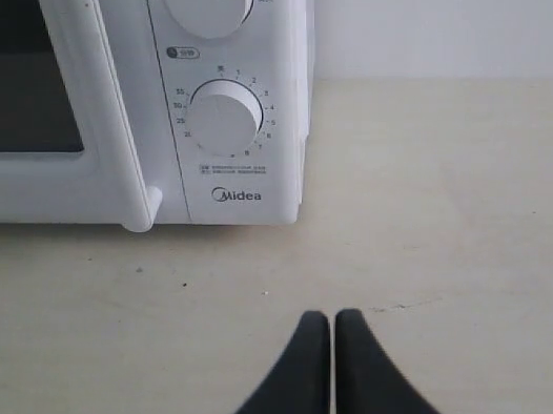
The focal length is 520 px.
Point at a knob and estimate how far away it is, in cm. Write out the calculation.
Location: (226, 117)
Edge pixels: (210, 152), (238, 83)
Apparent span = sqrt((238 - 210)^2 + (152 - 83)^2) = 74 px
Physical span ≈ 5.0 cm
Depth = focal length * physical span / apparent span = 520 * 5.0 / 74 = 35.1 cm
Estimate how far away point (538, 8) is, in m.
0.608
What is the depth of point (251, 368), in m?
0.312
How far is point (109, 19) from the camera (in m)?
0.305
